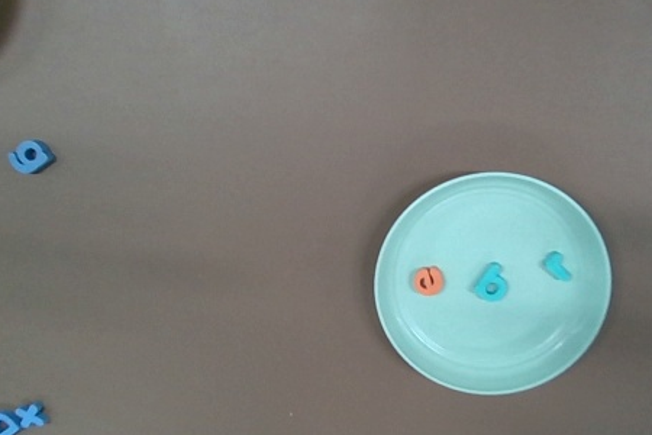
The real width of the blue plate seen at 520,254 is roughly 0.197 metres.
